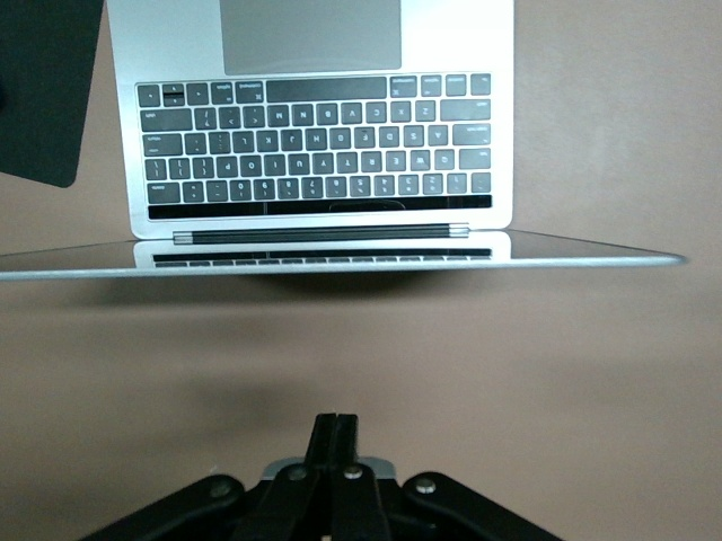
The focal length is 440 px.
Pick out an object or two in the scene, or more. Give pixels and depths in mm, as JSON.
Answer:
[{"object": "laptop", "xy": [322, 134], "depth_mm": 335}]

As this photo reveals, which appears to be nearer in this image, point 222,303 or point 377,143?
point 377,143

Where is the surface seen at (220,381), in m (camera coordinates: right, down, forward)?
(-0.121, 0.090, 0.368)

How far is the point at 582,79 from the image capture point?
1.097 feet

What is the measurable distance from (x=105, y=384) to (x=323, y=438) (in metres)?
0.311

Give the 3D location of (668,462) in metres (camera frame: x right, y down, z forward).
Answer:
(0.262, 0.161, 0.373)

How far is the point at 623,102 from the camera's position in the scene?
0.336 metres

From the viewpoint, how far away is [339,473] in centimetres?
11.7

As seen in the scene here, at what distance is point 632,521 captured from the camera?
0.380m

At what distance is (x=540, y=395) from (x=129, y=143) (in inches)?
15.37

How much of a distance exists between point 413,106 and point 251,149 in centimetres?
12.9

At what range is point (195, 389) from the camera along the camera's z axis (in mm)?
369

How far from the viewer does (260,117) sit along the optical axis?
1.095 ft

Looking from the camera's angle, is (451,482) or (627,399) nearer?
(451,482)

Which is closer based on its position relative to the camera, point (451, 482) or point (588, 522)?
point (451, 482)

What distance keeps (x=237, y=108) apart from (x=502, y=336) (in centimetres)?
27.8

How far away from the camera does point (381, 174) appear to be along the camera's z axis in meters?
0.340

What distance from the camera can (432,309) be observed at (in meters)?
0.358
